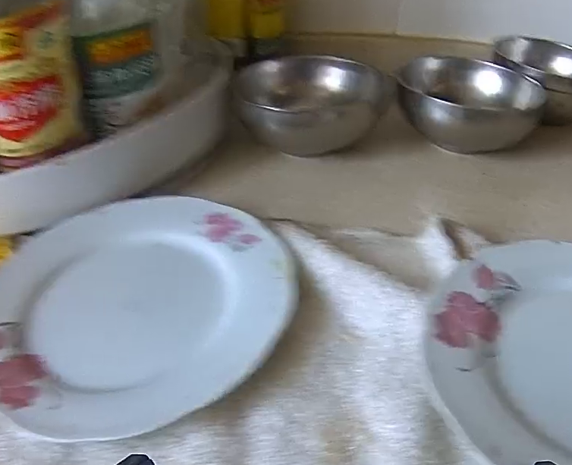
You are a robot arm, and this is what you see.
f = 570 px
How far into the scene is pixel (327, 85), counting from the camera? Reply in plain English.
In this image, the depth of pixel (327, 85) is roughly 17.3 inches.

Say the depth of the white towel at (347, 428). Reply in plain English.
The camera sees the white towel at (347, 428) at a depth of 8.8 inches.

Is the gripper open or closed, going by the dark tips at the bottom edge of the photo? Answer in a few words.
It is open

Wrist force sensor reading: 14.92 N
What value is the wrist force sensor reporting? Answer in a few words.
14.92 N

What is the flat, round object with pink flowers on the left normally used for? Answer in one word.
Eating

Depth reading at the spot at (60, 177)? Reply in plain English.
The z-distance from the camera to the spot at (60, 177) is 12.9 inches.

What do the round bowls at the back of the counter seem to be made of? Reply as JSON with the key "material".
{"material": "metal"}

